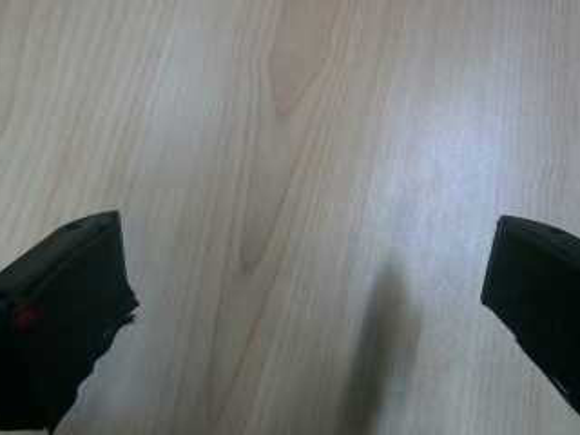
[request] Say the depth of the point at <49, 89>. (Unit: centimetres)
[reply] Approximately 15.2 centimetres.
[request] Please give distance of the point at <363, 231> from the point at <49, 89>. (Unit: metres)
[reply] Approximately 0.136 metres.
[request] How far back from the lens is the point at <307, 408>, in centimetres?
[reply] Approximately 12.5 centimetres.
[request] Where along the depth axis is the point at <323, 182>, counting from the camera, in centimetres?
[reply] Approximately 14.2 centimetres.
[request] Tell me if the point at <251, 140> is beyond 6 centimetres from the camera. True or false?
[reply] True.
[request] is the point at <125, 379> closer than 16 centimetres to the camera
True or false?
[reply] True.
